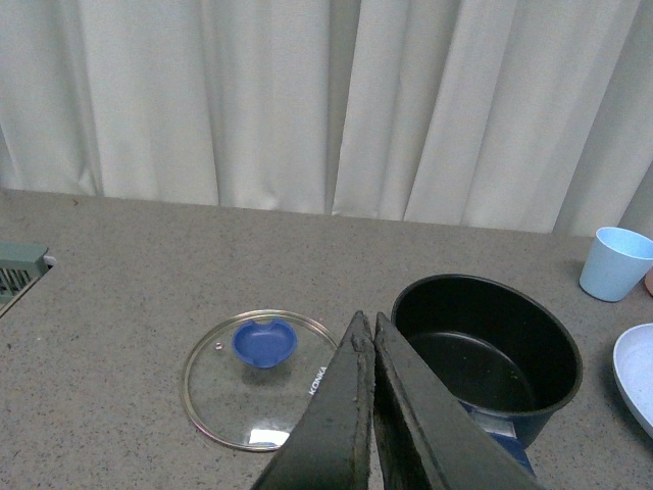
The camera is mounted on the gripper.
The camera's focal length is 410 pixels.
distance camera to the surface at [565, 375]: 0.37 metres
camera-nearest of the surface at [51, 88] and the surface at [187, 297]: The surface at [187, 297]
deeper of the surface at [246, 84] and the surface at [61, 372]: The surface at [246, 84]
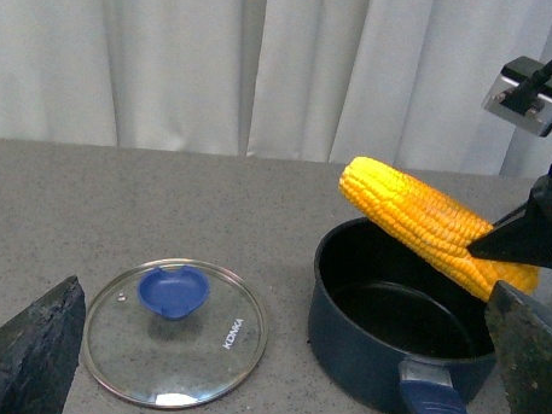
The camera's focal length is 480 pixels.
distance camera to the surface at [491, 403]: 0.41 metres
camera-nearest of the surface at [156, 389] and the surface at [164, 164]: The surface at [156, 389]
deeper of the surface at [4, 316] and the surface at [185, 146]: The surface at [185, 146]
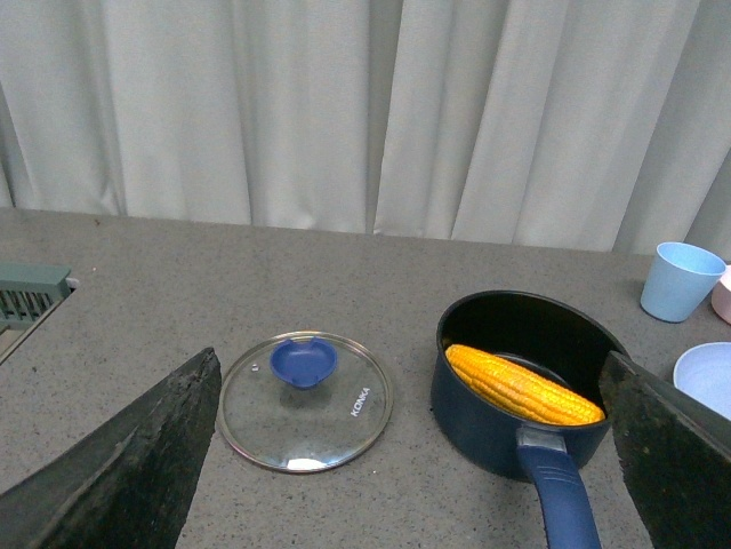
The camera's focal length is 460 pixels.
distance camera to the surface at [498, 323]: 0.48 metres
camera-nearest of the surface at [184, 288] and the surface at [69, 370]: The surface at [69, 370]
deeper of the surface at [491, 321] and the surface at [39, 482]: The surface at [491, 321]
